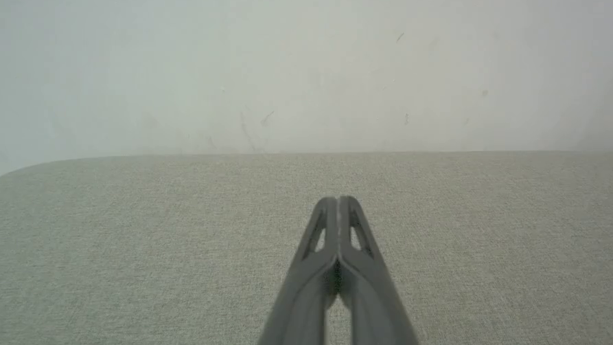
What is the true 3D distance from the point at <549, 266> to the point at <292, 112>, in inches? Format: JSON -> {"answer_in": 16.7}
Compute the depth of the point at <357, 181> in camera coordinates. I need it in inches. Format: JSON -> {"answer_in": 14.2}
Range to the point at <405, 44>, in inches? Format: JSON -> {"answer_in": 19.4}
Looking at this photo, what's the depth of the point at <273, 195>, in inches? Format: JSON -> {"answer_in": 13.6}
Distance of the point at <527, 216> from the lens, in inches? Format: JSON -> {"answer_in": 11.6}
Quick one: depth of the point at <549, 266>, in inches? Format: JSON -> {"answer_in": 9.4}
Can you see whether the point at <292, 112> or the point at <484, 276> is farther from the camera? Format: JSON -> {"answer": "point at <292, 112>"}
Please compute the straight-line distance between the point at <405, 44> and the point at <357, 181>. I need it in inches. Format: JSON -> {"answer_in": 10.2}
